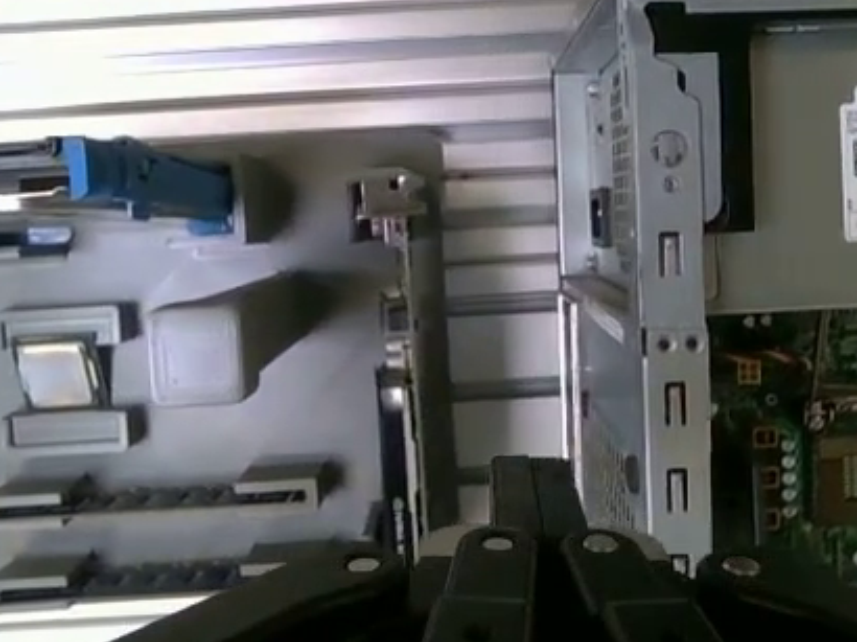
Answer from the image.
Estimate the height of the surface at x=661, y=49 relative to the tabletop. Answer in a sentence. It's 6.6 inches up.
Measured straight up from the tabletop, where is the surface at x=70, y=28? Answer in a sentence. It's 0.0 inches up.
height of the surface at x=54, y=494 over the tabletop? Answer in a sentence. Its height is 1.1 inches.
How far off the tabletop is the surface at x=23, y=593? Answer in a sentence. It's 1.1 inches up.
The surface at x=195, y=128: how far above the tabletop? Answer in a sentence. Its height is 0.0 inches.
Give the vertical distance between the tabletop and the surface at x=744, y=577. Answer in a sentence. Its height is 10.8 inches.
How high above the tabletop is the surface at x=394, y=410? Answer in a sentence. Its height is 3.1 inches.
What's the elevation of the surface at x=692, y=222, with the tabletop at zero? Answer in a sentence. Its height is 6.7 inches.
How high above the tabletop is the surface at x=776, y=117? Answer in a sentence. Its height is 6.1 inches.
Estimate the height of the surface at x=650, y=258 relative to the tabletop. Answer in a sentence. It's 6.7 inches up.
